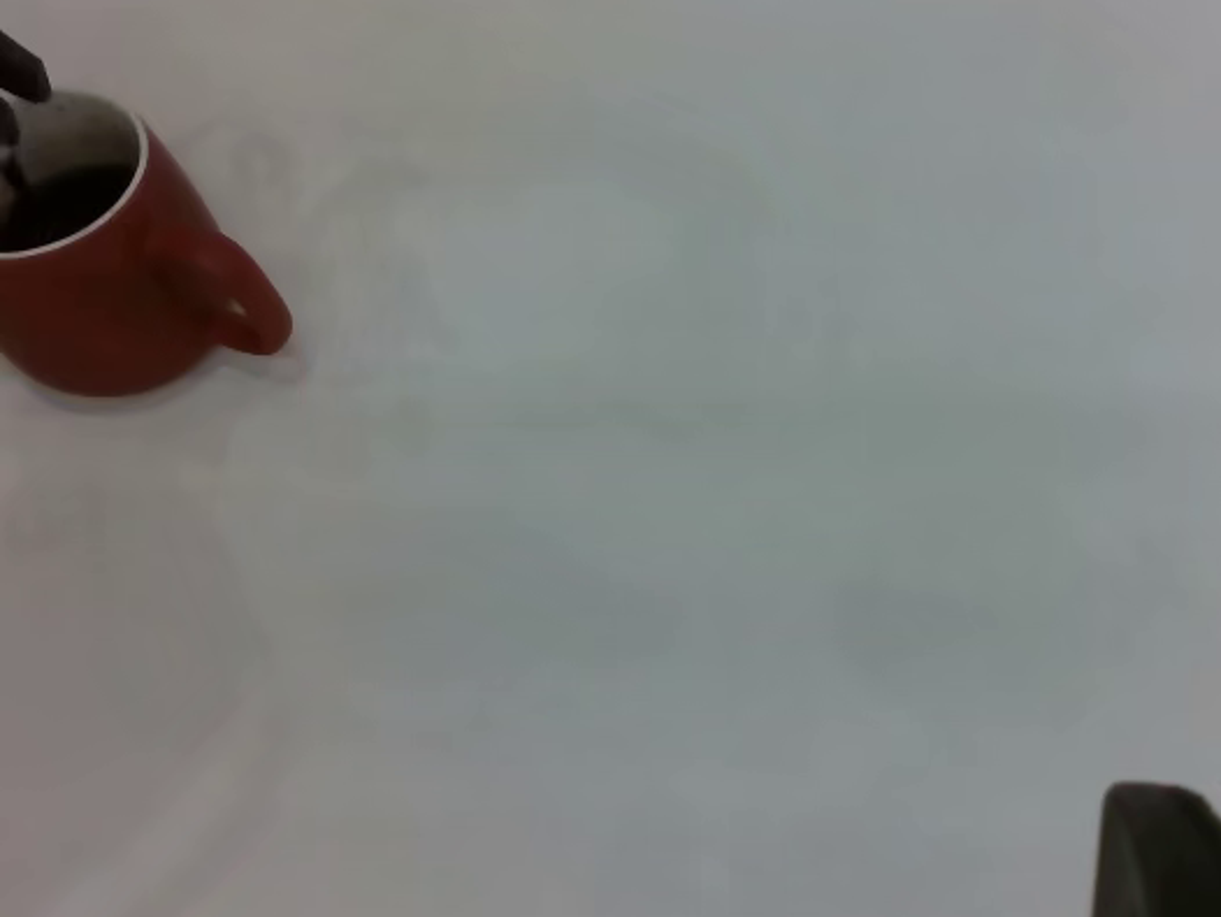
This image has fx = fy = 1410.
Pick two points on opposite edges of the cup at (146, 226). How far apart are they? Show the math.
Physical size: about 10.6 cm
Opposite edges: (146, 124), (146, 391)
Apparent size = 391 - 124 = 267 px
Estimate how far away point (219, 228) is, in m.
0.550
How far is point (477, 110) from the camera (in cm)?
62.6
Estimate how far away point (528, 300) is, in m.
0.577
